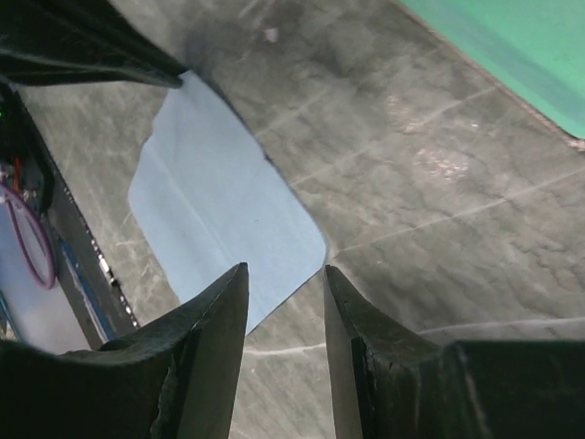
Is pixel (292, 229) nearer to the point the photo was taken from than pixel (380, 173)? -> no
How much deeper does pixel (33, 281) sit in the image than pixel (181, 142)? -> It's 28.1 centimetres deeper.
Give me the depth of pixel (161, 34). -> 22.6 centimetres, roughly.
Which would the camera see as farther away: pixel (332, 109) or pixel (216, 171)? -> Looks like pixel (216, 171).
